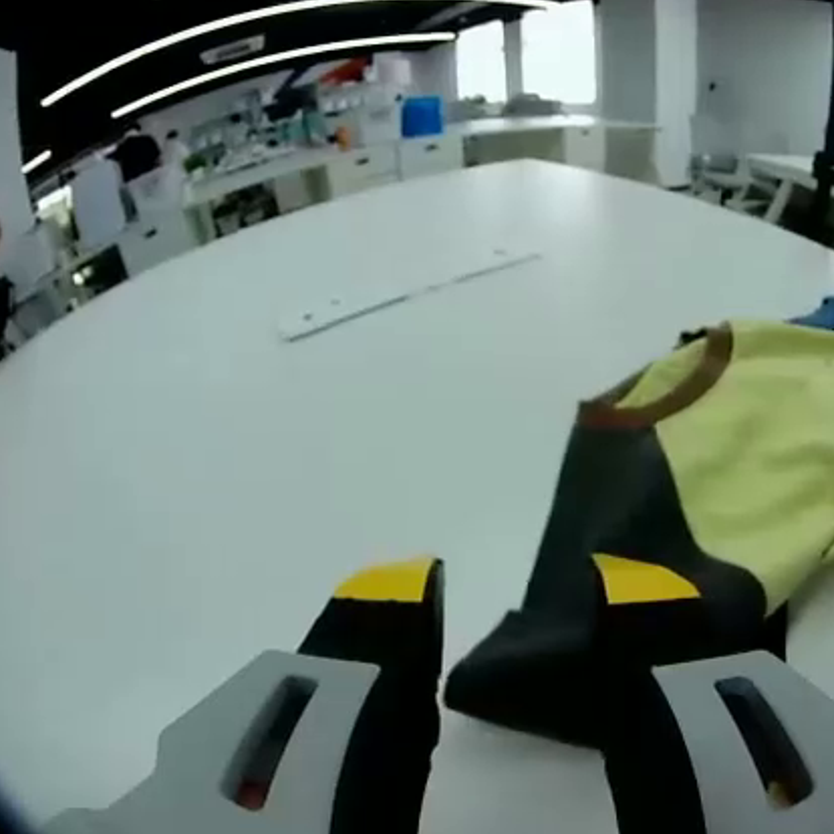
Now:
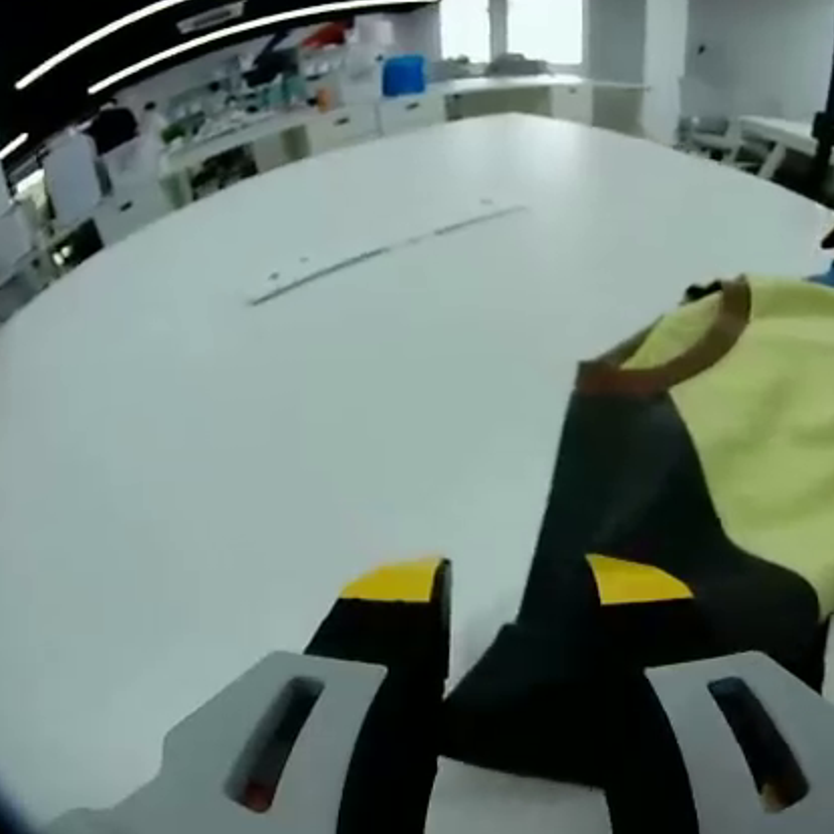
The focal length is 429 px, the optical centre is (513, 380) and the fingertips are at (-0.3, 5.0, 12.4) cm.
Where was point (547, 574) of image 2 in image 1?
[549, 571]
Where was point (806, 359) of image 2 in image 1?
[779, 394]
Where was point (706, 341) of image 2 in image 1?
[690, 381]
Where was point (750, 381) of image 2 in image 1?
[725, 416]
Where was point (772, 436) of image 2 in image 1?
[741, 461]
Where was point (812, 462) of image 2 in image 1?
[774, 482]
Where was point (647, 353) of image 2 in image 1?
[639, 393]
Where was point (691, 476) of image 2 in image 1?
[668, 496]
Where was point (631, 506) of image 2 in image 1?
[614, 522]
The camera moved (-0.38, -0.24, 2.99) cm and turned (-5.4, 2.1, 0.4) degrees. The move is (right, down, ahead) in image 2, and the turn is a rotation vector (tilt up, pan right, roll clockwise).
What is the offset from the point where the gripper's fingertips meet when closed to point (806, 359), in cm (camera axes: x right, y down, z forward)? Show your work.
Match in image 1: (779, 394)
Lens distortion: too large to triangulate
Depth by eye: about 18.0 cm
Right of the camera: about 14.9 cm
Down from the camera: about -1.1 cm
Offset = (right, down, depth) - fingertips = (14.9, -1.1, 18.0) - (-0.3, 5.0, 12.4) = (15.2, -6.1, 5.6) cm
Would closing now pinch that exact spot? no
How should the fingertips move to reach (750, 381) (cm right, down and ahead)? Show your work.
Match in image 1: (725, 416)
Lens distortion: too large to triangulate
Depth by eye: about 17.8 cm
Right of the camera: about 11.0 cm
Down from the camera: about 0.1 cm
Offset = (right, down, depth) - fingertips = (11.0, 0.1, 17.8) - (-0.3, 5.0, 12.4) = (11.3, -4.9, 5.4) cm
Would closing now pinch that exact spot? no
